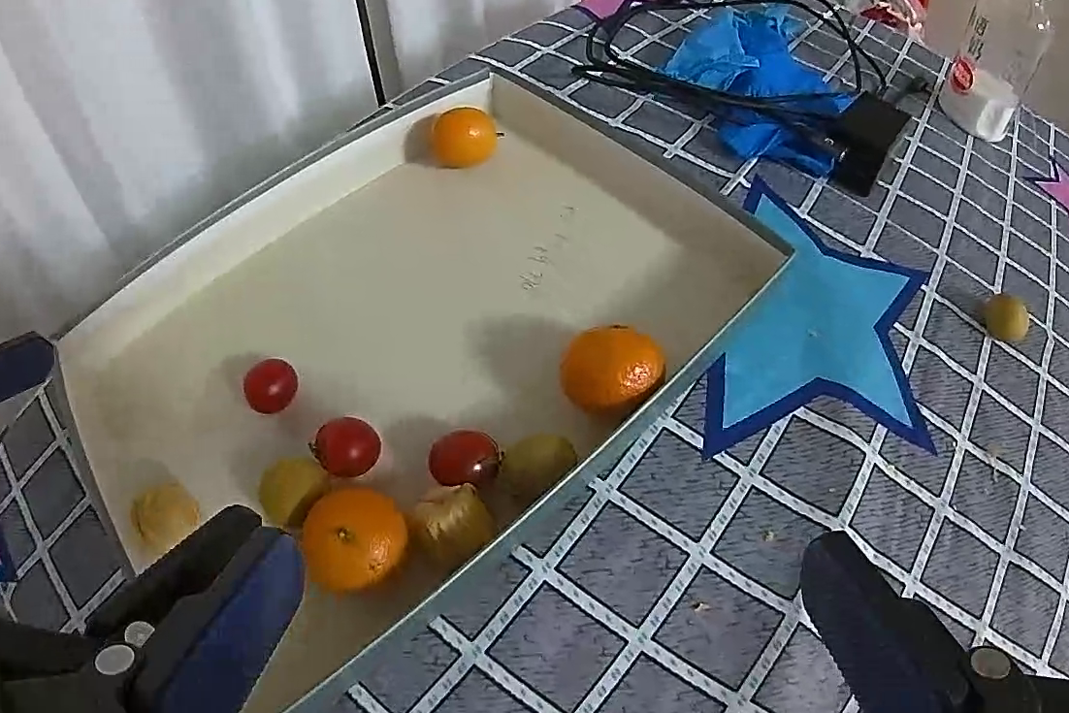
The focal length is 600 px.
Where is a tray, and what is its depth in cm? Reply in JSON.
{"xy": [421, 295], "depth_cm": 26.5}
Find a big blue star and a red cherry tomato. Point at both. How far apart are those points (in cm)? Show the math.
Big blue star: at (820, 334), depth ~ 25.8 cm
Red cherry tomato: at (345, 448), depth ~ 20.3 cm
Difference across the image ~ 20.3 cm
Depth difference = 25.8 - 20.3 = 5.5 cm
Distance = sqrt(difference across the image**2 + depth difference**2) = sqrt(20.3**2 + 5.5**2) = 21.0 cm
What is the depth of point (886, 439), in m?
0.227
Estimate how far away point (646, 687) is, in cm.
17.9
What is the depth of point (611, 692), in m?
0.179
